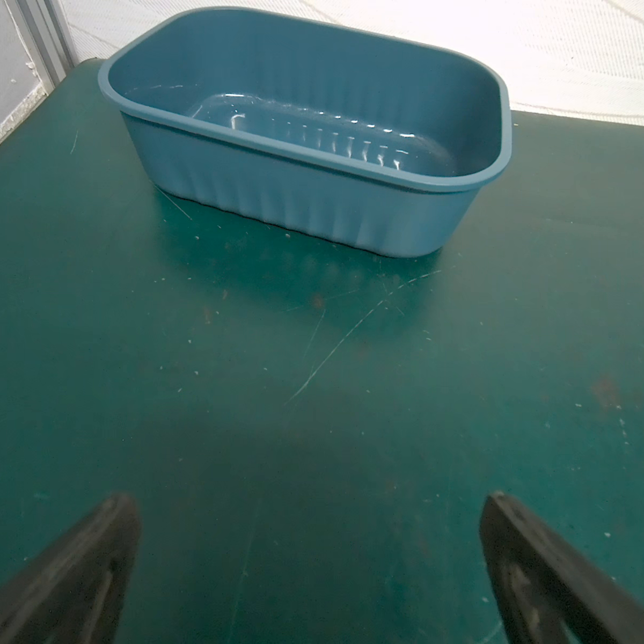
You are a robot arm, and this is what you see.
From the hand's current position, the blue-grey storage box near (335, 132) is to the right.
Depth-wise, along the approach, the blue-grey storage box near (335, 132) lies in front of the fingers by 281 mm.
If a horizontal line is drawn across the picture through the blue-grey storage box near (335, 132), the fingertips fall below it.
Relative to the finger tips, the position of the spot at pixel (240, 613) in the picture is lower.
